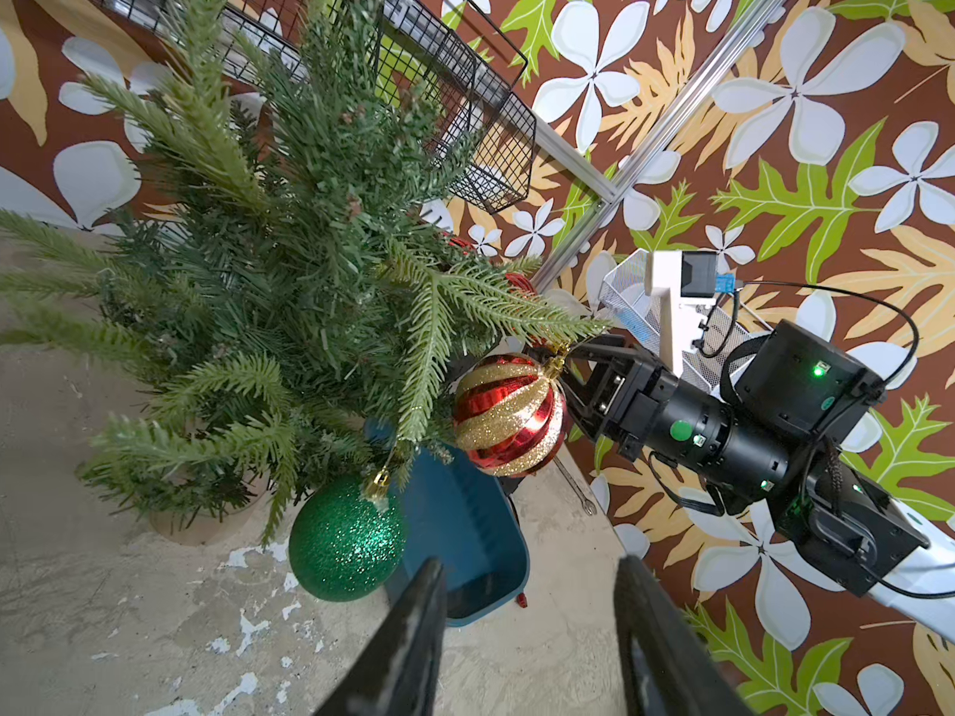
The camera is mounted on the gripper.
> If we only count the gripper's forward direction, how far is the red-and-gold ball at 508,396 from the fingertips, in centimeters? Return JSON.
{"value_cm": 13.6}
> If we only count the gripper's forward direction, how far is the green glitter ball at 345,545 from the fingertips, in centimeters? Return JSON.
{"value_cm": 6.8}
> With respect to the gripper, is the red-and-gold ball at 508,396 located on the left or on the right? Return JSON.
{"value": "left"}
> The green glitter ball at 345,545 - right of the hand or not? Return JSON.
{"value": false}
